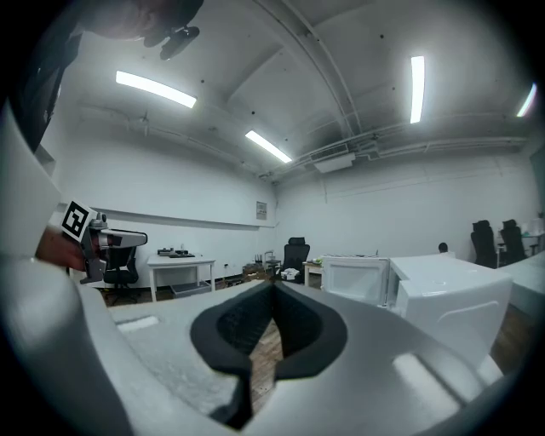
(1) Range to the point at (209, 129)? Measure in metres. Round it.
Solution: 2.41 m
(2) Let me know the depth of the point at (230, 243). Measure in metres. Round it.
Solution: 3.35 m
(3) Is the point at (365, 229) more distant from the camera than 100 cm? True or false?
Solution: true
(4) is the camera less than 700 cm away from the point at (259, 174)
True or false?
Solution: true
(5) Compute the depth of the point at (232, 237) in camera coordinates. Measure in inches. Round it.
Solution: 134 in
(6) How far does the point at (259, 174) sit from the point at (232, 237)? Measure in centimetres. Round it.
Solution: 217 cm
